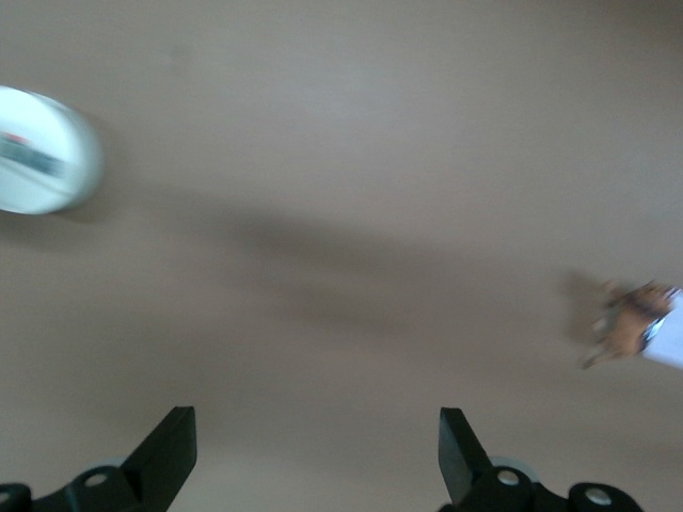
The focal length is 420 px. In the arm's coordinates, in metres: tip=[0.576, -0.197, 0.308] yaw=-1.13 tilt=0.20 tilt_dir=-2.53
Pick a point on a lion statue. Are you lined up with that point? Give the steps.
Lion statue: pixel (630, 321)
Where the gripper would land: (325, 240)
Gap right in the image ≈ 0.336 m
Gap up in the image ≈ -0.094 m
Image right, in the arm's axes = (cos(yaw), sin(yaw)) = (cos(-1.13), sin(-1.13)) = (0.427, -0.904)
Image up, in the arm's axes = (-sin(yaw), cos(yaw)) = (0.904, 0.427)
Move = gap right · image right + gap up · image up = 0.336 · (0.427, -0.904) + (-0.094) · (0.904, 0.427) = (0.058, -0.344) m
New position = tip + move = (0.576, -0.197) + (0.058, -0.344) = (0.634, -0.541) m
Length of the move = √(0.058² + (-0.344)²) = 0.349 m
Lined up (within 0.02 m)? 0.349 ≥ 0.02, so no
